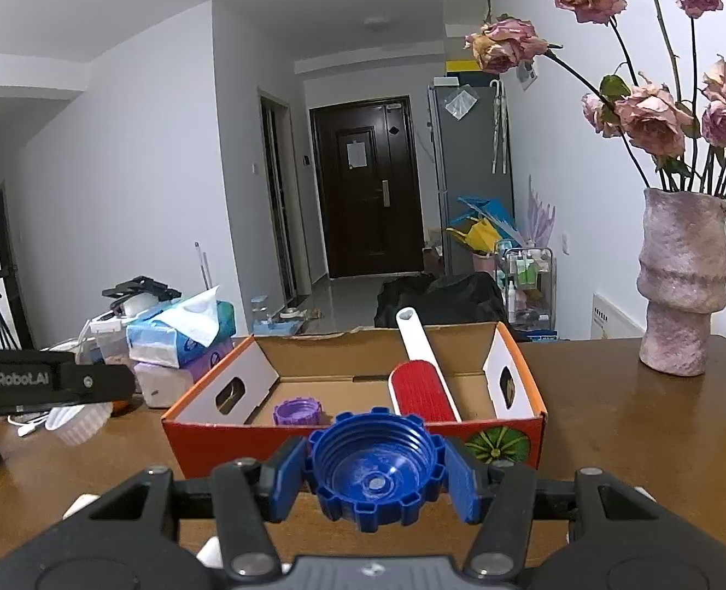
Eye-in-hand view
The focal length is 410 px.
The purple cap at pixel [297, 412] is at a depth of 44.2 centimeters.
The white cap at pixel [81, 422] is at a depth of 15.7 centimeters.
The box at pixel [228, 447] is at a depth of 31.6 centimeters.
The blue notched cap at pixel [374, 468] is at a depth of 12.7 centimeters.
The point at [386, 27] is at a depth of 349.4 centimeters.
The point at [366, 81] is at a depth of 432.7 centimeters.
